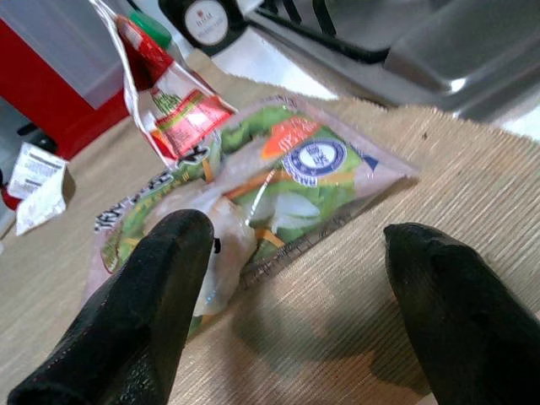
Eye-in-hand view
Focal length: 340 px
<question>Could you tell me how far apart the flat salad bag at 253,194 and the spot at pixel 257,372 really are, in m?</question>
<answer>Approx. 0.061 m</answer>
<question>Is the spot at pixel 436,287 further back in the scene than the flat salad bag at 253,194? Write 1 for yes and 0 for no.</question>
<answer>0</answer>
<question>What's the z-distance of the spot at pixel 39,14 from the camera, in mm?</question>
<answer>Approx. 326 mm</answer>
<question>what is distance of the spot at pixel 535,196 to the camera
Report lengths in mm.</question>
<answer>Approx. 98 mm</answer>
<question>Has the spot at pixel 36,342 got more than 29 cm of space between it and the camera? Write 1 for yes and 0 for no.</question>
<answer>0</answer>
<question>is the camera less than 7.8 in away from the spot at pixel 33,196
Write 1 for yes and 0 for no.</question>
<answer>0</answer>
